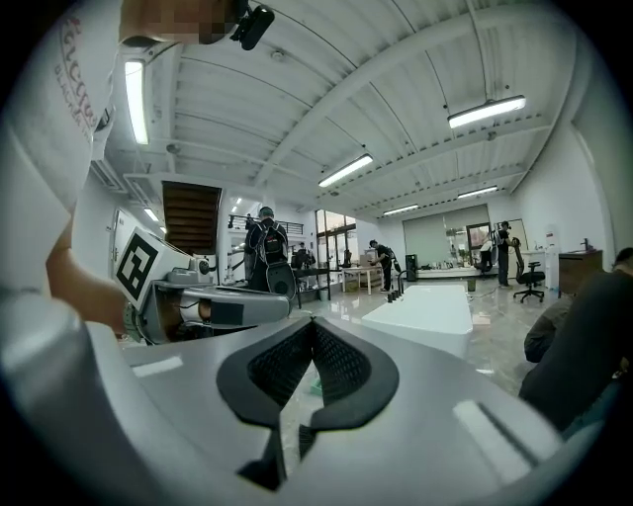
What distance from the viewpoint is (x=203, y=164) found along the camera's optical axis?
208.2 centimetres

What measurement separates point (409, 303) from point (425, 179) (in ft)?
11.155

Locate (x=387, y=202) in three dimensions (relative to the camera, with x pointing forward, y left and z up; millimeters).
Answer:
(4531, -2324, 1610)

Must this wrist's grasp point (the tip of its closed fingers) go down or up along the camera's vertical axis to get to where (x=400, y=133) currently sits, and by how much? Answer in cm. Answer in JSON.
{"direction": "up", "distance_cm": 184.9}

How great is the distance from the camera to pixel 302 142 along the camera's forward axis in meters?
2.046

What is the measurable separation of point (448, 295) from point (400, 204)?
3.885 m

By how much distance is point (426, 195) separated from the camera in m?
3.529

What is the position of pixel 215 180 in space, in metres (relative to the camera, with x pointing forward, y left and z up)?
(2.413, 1.968, 1.369)

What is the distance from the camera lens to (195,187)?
262.0 centimetres

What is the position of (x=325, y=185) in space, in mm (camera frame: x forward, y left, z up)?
(2811, -182, 1300)

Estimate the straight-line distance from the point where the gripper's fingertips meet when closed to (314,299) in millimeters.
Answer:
3888

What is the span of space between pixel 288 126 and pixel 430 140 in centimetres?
227.2

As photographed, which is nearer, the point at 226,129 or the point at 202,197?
the point at 226,129

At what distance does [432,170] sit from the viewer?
8.479 feet

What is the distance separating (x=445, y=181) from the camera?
2.940 metres

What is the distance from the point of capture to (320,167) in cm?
272.6

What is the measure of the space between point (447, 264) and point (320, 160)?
5452 millimetres

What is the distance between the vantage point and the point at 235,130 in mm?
1606

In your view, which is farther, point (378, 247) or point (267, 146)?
point (378, 247)

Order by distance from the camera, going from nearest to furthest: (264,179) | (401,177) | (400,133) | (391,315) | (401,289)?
1. (391,315)
2. (401,289)
3. (400,133)
4. (264,179)
5. (401,177)

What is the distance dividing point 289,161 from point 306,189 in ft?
3.793

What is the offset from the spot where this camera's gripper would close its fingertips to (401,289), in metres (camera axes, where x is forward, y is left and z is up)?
(1.419, -0.956, -0.378)

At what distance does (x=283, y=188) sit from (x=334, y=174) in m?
1.514

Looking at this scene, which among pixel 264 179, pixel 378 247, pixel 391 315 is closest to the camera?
pixel 391 315

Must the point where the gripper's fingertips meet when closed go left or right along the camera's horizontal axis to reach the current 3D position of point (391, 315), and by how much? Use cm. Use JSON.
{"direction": "right", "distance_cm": 56.3}

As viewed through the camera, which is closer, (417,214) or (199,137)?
(199,137)

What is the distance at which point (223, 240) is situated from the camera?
2.829 m
